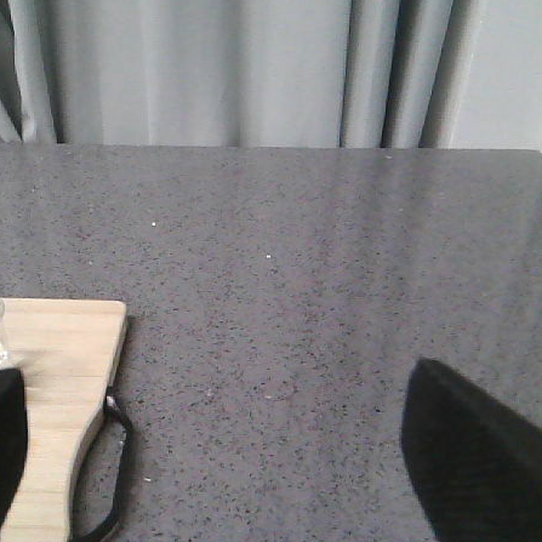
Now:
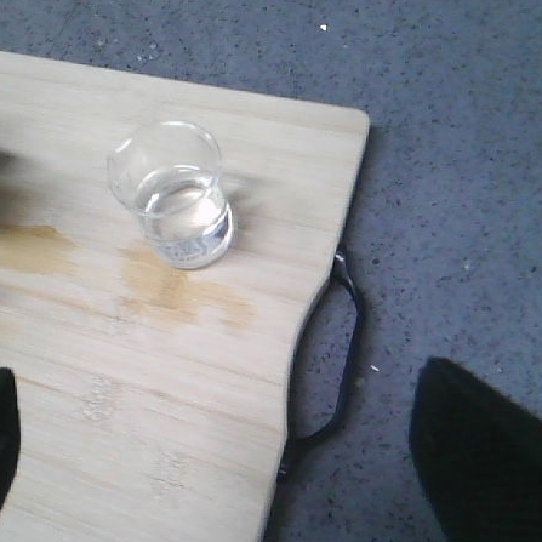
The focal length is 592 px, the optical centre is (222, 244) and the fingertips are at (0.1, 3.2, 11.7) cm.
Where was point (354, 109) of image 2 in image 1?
[114, 301]
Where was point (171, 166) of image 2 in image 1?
out of view
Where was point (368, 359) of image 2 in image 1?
[140, 472]
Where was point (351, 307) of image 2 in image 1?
[122, 435]
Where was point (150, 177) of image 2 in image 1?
out of view
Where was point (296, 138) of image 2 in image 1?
[70, 322]
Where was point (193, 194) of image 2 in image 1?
out of view
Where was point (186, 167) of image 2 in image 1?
out of view
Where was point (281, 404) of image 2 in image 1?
[64, 507]
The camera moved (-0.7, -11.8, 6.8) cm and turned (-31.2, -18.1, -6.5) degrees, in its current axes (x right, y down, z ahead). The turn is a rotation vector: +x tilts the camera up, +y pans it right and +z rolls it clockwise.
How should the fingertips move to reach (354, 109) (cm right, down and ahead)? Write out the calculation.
Match in image 1: (114, 301)
Lens distortion: small
Without the rotation = (114, 301) rotated by (31.2, 18.1, 6.5) degrees = (320, -45)
Parallax in y = -45 − 109 = -154 px
Pixels from centre = -45 − 244 = -289 px
Depth = (focal length × move down − pixels from centre × move ahead) / parallax = (592 × (-11.8) − (-289) × 6.8) / (-154) = (-6985.6 − (-1965.2)) / (-154) = -5020.4 / (-154) = 32.6 cm
Right of the camera = (x − centre x) × depth / focal length = (354 − 222) × 32.6 / 592 = 7.3 cm
Down from the camera = (y − centre y) × depth / focal length = (109 − 244) × 32.6 / 592 = -7.4 cm
Offset = (right, down, depth) − fingertips = (7.3, -7.4, 32.6) − (0.1, 3.2, 11.7) = (7.2, -10.6, 20.9) cm
Between the fingers? no
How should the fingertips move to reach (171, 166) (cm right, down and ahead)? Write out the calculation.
Match in image 1: out of view, so can't triangulate
Estimated depth ≈ 27.8 cm
Right of the camera = (x − centre x) × depth / focal length = (171 − 222) × 27.8 / 592 = -2.4 cm
Down from the camera = (y − centre y) × depth / focal length = (166 − 244) × 27.8 / 592 = -3.7 cm
Offset = (right, down, depth) − fingertips = (-2.4, -3.7, 27.8) − (0.1, 3.2, 11.7) = (-2.5, -6.9, 16.1) cm
Between the fingers? no
